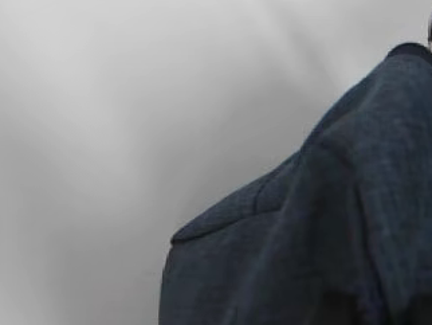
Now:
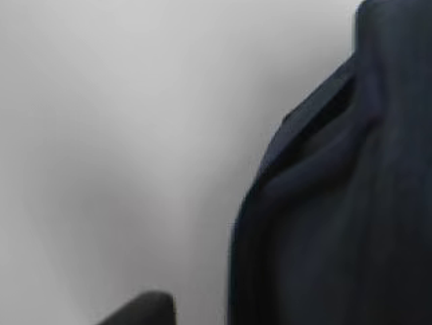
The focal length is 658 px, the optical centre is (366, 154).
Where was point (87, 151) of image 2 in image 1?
out of view
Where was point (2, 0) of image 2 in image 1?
out of view
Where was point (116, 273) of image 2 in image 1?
out of view
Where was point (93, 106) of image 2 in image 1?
out of view
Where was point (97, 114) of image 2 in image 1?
out of view
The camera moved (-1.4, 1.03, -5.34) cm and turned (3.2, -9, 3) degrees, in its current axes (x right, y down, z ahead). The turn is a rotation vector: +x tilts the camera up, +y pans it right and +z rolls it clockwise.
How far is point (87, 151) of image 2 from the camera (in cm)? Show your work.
In image 1: out of view, so can't triangulate
Estimated depth ≈ 37.4 cm
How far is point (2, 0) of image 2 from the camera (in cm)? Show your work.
In image 1: out of view, so can't triangulate
Estimated depth ≈ 40.2 cm
